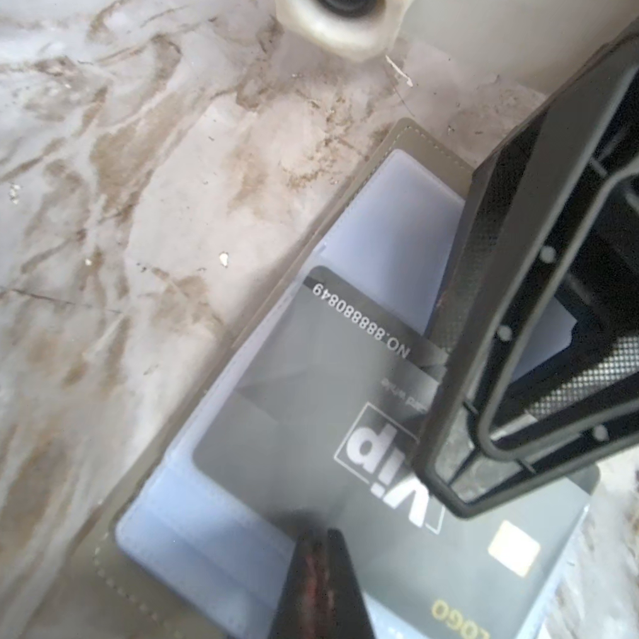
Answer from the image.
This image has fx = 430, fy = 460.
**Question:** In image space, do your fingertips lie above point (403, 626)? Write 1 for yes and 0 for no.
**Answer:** 1.

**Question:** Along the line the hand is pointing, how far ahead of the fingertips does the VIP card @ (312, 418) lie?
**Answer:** Roughly 18 millimetres ahead of the tips.

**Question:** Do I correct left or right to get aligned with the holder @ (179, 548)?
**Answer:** Left, as far as I can tell.

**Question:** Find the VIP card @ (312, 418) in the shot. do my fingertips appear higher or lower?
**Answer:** The fingertips are lower in the shot.

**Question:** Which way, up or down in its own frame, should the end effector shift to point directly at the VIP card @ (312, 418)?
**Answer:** Shift up.

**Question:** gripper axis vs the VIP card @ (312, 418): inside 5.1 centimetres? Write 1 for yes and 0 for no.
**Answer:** 1

